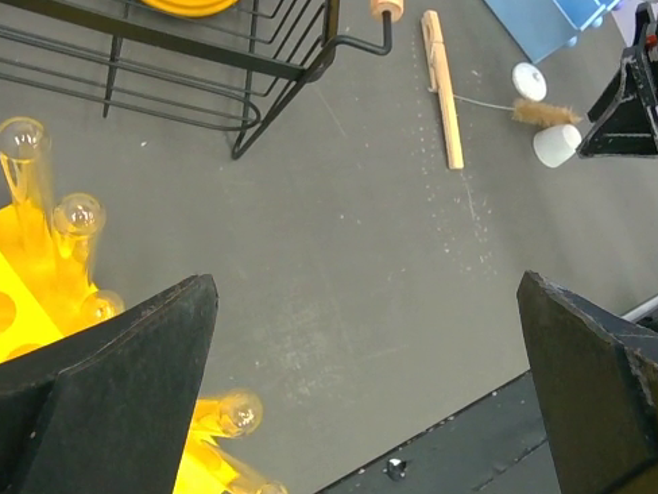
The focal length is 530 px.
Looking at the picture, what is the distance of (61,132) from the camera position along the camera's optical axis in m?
0.378

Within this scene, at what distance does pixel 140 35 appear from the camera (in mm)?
269

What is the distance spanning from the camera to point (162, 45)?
10.84 inches

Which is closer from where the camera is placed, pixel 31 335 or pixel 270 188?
pixel 31 335

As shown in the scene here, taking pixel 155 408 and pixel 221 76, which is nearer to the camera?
pixel 155 408

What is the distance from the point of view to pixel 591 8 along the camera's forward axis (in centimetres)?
59.8

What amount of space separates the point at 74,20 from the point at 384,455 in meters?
0.360

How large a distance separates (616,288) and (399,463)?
34.2cm

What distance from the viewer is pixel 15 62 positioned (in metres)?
0.372

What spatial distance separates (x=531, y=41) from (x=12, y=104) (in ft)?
1.768

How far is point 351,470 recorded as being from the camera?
1.330ft

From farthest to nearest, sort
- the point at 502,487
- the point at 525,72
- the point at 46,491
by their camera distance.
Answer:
the point at 525,72 → the point at 502,487 → the point at 46,491

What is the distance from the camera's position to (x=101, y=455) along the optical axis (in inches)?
3.65

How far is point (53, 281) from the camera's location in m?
0.334

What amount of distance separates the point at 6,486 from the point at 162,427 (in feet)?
0.159

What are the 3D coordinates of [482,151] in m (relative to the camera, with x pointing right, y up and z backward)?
(0.163, 0.102, -0.548)

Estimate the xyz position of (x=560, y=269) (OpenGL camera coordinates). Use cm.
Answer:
(24.9, -2.4, -55.3)

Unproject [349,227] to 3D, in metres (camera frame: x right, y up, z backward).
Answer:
(0.019, 0.017, -0.458)

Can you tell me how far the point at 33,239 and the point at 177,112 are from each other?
0.160 metres

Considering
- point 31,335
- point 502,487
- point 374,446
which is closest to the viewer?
point 31,335

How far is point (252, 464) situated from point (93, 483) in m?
0.310

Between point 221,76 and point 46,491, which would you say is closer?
point 46,491

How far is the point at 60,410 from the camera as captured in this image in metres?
0.080
